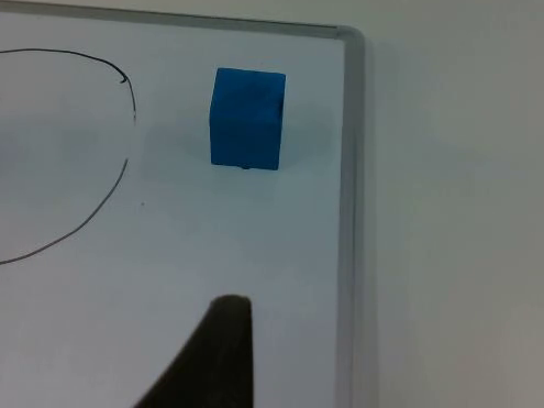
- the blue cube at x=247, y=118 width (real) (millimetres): 49
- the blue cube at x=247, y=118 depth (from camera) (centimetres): 44.1
